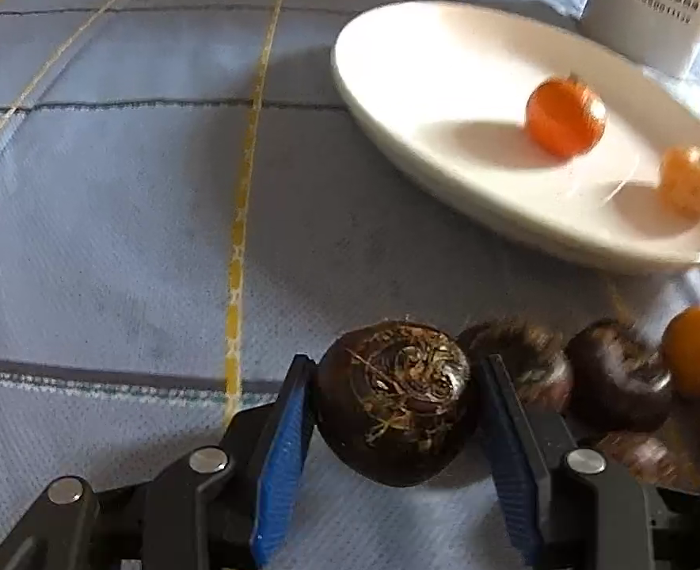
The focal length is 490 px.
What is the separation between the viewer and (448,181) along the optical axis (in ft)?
0.55

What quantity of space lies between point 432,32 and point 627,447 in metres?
0.28

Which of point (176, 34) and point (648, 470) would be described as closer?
point (648, 470)

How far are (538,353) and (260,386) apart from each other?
3.39 inches

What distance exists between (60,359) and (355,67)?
0.19 meters

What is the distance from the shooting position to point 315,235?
19.5cm

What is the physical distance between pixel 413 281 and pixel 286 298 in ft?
0.16

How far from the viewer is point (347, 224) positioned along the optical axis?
0.20 meters

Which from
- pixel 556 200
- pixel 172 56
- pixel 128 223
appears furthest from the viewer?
pixel 172 56

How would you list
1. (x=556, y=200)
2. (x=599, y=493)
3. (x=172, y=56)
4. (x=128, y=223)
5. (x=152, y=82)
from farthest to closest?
(x=172, y=56) > (x=152, y=82) > (x=556, y=200) > (x=128, y=223) > (x=599, y=493)

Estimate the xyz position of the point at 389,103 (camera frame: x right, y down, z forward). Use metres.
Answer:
(0.019, -0.094, 0.241)

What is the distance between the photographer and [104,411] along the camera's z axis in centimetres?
13.7

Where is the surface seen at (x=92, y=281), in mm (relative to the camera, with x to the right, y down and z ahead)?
(-98, 0, 167)

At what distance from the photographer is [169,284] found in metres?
0.17

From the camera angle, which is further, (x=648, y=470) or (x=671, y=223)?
(x=671, y=223)

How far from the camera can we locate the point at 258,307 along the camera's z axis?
6.70 inches

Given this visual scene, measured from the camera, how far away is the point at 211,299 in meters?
0.17

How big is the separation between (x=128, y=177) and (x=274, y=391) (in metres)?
0.13

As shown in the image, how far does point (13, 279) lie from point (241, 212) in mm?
101

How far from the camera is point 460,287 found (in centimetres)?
18.6

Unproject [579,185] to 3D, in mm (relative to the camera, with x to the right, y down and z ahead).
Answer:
(117, -50, 226)

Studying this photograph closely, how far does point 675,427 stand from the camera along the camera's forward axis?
15.0 cm

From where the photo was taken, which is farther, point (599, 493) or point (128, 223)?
point (128, 223)
